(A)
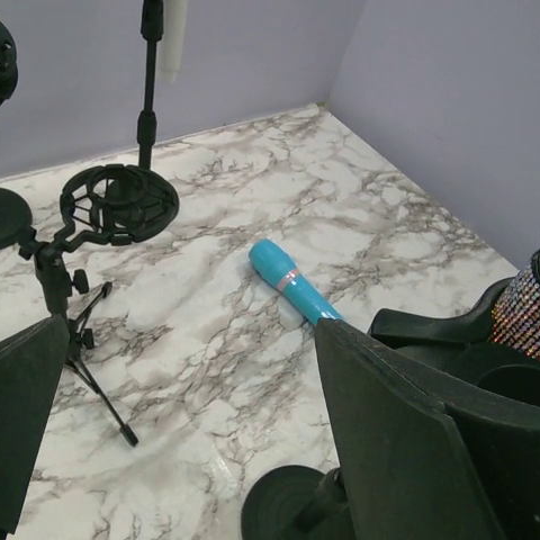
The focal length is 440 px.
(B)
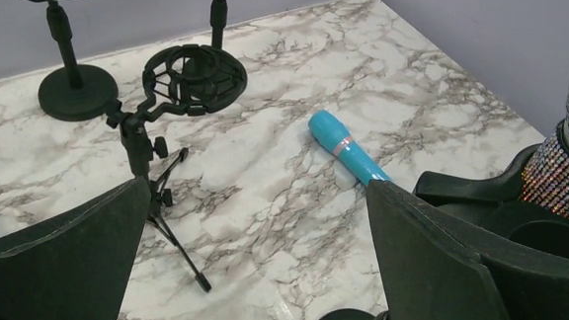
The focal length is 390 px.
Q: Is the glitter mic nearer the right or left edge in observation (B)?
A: Right.
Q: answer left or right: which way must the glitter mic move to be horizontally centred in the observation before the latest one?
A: Left.
